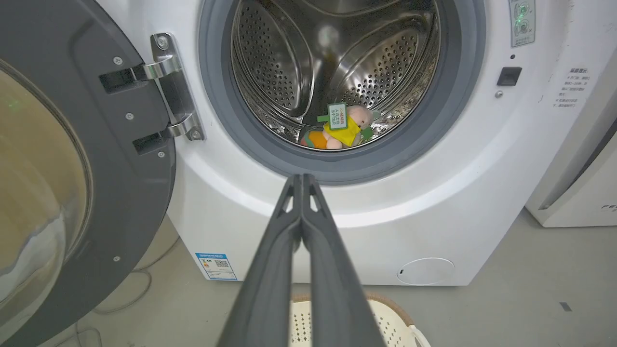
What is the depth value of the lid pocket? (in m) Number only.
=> Not in this picture.
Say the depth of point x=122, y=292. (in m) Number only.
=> 0.583
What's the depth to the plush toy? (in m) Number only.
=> 0.475
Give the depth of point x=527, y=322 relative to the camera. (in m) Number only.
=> 0.469
